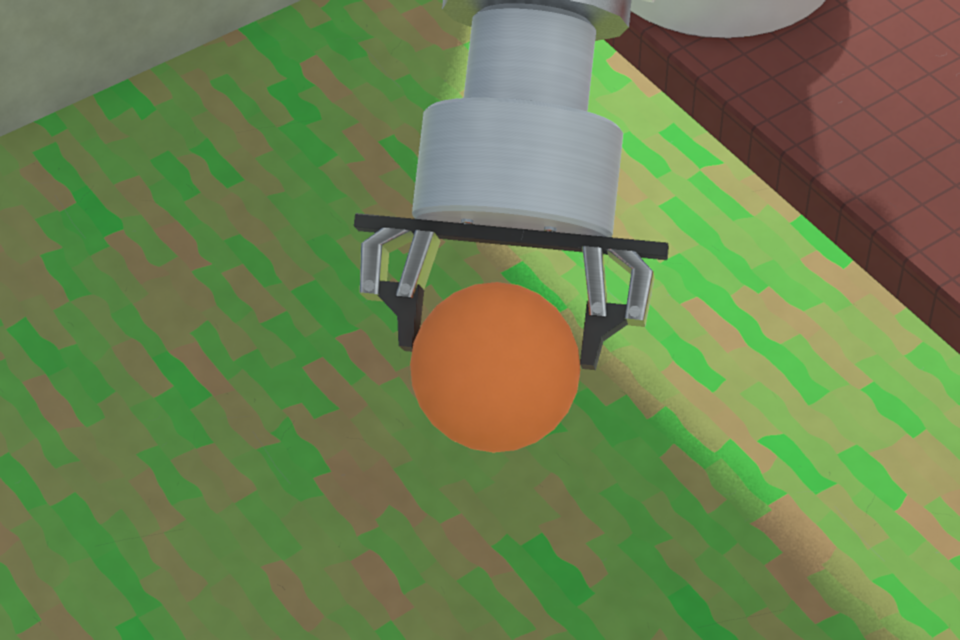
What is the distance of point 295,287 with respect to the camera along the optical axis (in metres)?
2.347

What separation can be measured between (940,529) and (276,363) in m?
0.660

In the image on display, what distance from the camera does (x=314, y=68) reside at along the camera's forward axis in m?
2.567

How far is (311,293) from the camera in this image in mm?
2342

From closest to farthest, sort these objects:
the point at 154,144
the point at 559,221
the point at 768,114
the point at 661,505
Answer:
the point at 559,221 < the point at 768,114 < the point at 661,505 < the point at 154,144

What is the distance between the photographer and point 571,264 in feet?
7.768

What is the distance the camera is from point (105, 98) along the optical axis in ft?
8.317

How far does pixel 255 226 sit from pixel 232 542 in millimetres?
406

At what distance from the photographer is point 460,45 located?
259.2cm

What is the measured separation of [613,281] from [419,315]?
55.49 inches

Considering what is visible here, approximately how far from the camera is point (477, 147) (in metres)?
0.916

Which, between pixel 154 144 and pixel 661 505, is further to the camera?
pixel 154 144

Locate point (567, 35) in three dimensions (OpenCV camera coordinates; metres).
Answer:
(0.036, -0.116, 0.938)

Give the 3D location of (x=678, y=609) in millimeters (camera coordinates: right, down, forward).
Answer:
(179, 261, 2084)

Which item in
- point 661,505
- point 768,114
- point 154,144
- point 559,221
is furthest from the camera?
point 154,144

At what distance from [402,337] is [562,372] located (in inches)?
2.73

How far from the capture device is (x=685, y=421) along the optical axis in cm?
223.0

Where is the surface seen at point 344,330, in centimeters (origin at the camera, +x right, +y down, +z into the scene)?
(-13.5, 1.0, 230.8)

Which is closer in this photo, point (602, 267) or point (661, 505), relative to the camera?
point (602, 267)

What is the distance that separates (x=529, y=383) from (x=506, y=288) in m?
0.043

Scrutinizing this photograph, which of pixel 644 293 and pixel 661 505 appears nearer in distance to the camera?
pixel 644 293

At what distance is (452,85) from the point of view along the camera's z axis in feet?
8.359

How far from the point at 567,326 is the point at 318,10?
175.1 centimetres
